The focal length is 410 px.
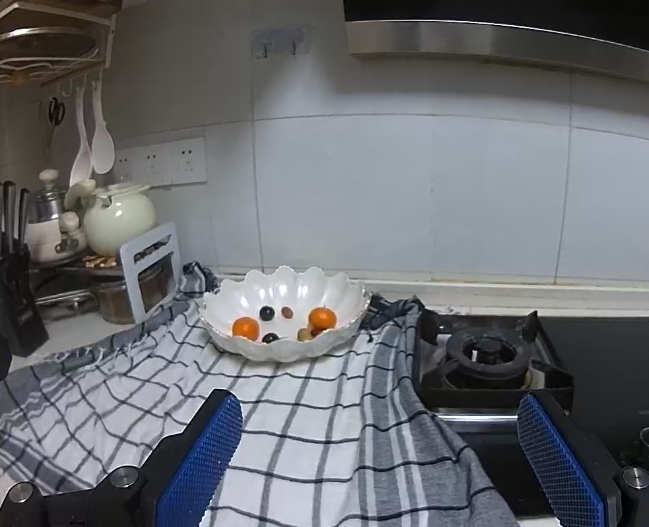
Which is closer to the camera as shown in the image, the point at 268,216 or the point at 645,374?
the point at 645,374

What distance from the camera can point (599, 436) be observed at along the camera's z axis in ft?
1.24

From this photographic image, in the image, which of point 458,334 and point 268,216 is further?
point 268,216

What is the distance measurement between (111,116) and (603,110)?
40.49 inches

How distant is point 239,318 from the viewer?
66.4 cm

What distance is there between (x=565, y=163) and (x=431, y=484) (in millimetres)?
605

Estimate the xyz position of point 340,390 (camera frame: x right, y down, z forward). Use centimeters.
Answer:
(1.9, 17.0, 52.9)

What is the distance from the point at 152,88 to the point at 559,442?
914 mm

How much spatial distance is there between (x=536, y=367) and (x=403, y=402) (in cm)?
17.7

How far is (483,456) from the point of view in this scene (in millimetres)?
391

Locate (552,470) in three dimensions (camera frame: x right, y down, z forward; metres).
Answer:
(0.055, 0.052, 0.080)

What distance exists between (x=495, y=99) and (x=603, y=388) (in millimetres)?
515

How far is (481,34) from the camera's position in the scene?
510 millimetres

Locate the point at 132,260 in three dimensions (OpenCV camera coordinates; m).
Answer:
(-0.350, -0.007, 0.681)

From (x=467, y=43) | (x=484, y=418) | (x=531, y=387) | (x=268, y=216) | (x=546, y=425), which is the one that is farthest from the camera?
(x=268, y=216)

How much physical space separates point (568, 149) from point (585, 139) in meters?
0.04

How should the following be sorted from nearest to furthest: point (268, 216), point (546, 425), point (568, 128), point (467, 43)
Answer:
point (546, 425) < point (467, 43) < point (568, 128) < point (268, 216)

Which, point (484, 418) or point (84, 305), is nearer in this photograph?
point (484, 418)

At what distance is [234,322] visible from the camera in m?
0.71

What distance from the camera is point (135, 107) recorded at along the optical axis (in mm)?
788

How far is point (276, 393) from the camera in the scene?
0.54 metres

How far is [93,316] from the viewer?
0.80 m

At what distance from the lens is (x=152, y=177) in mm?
829
